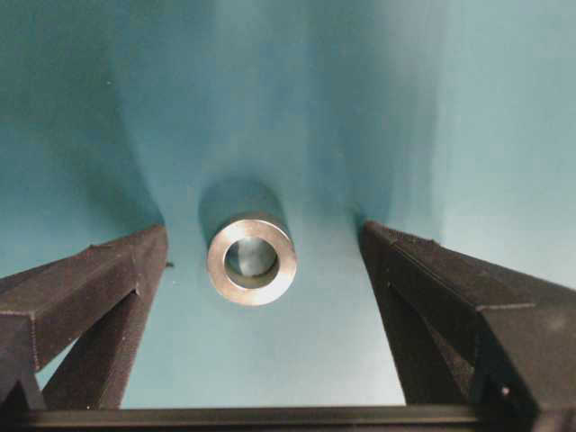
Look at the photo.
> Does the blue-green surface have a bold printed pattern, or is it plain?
The blue-green surface is plain, with no bold printed pattern.
> What depth would a depth sensor at the camera report for pixel <385, 170>? Tell me briefly.
Measured from the camera, pixel <385, 170> is 16.3 cm away.
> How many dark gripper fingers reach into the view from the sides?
There are two dark gripper fingers.
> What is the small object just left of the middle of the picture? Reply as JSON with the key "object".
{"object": "metal ring"}
> Need depth of pixel <564, 234> from the camera. Tell me briefly.
Pixel <564, 234> is at a depth of 16.9 cm.
> Compute the depth of the washer at <253, 293> in camera coordinates. Answer in a sentence.
From where the picture was taken, the washer at <253, 293> is about 15.7 cm away.
> Range to pixel <361, 363>? Tell me briefly.
Along the camera's viewing axis, pixel <361, 363> is 17.5 cm out.
